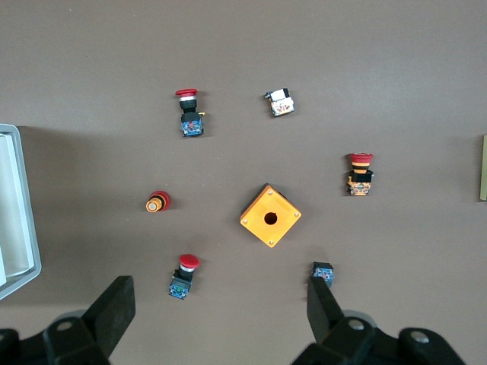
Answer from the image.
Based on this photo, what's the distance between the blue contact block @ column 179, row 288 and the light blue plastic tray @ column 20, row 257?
~29.7 centimeters
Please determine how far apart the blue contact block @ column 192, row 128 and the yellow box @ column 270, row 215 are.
~19.8 centimeters
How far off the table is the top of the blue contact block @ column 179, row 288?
~3.3 centimeters
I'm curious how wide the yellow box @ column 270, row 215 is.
~7.7 centimeters
